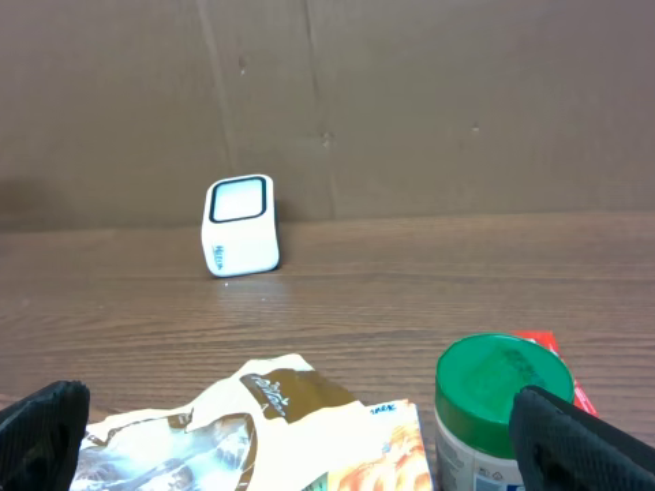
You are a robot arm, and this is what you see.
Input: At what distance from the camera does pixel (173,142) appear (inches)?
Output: 25.8
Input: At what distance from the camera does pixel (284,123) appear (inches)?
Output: 23.9
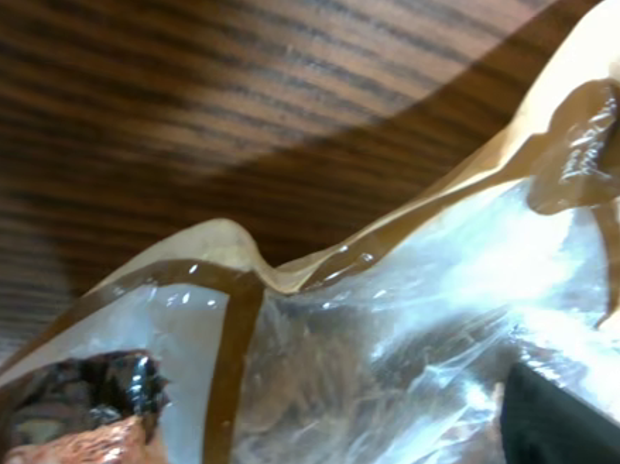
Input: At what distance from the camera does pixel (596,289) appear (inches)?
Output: 3.9
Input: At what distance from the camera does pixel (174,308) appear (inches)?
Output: 3.0
